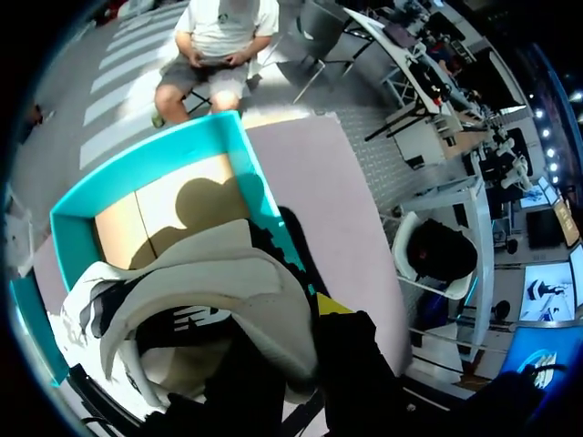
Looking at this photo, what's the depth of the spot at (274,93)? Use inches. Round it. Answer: 51 inches
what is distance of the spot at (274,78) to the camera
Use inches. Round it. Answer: 51 inches
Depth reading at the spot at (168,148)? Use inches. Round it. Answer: 9 inches
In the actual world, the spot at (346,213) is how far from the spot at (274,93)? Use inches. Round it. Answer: 54 inches
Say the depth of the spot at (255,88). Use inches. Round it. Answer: 48 inches
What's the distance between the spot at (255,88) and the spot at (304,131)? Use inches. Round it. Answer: 48 inches
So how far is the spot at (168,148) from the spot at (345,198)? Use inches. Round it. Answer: 16 inches
